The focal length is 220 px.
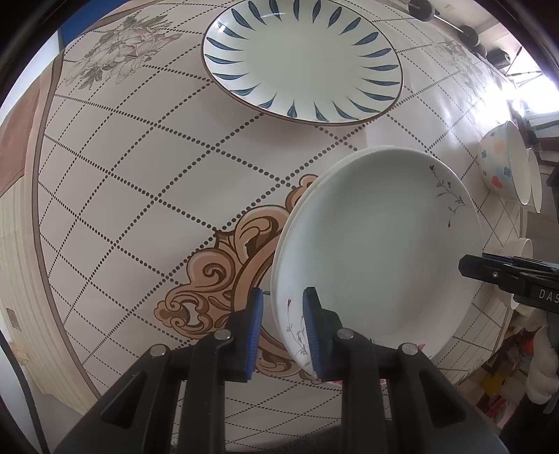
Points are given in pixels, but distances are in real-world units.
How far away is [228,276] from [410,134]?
8.78 inches

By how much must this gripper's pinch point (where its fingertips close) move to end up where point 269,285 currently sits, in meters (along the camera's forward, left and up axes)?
(0.044, 0.010, -0.005)

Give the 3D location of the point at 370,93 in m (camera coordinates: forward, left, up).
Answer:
(0.150, -0.081, 0.131)

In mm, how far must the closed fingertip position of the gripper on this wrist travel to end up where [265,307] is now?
56

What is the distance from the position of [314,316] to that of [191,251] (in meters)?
0.116

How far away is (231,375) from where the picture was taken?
0.065m

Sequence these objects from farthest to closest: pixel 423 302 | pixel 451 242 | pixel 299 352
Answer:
1. pixel 423 302
2. pixel 451 242
3. pixel 299 352

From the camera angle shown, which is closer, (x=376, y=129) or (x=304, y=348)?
(x=304, y=348)

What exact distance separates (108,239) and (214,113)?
0.149 meters

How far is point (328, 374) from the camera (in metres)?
0.066

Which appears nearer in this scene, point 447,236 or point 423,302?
point 447,236

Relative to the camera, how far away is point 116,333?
16.5 centimetres

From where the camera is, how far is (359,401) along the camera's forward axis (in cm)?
4.6

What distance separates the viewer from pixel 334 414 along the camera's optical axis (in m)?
0.208

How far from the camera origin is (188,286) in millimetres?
167

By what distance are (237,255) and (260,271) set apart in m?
0.023

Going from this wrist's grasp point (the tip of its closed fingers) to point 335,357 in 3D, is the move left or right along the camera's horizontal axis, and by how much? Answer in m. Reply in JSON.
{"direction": "right", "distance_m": 0.021}

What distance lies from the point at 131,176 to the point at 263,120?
0.125 metres

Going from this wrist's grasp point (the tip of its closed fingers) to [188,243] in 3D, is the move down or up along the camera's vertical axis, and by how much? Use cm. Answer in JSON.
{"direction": "up", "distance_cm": 3.0}

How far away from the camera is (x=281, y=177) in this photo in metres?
0.164

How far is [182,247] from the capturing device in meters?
0.163

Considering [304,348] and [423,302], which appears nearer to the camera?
[304,348]

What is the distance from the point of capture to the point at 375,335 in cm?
18.5

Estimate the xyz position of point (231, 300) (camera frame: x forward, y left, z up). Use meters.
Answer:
(0.173, 0.042, -0.053)

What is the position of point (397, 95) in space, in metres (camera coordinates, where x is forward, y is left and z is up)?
(0.133, -0.100, 0.123)

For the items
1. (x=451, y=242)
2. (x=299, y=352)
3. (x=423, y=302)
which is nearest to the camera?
(x=299, y=352)

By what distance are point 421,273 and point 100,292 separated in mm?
332
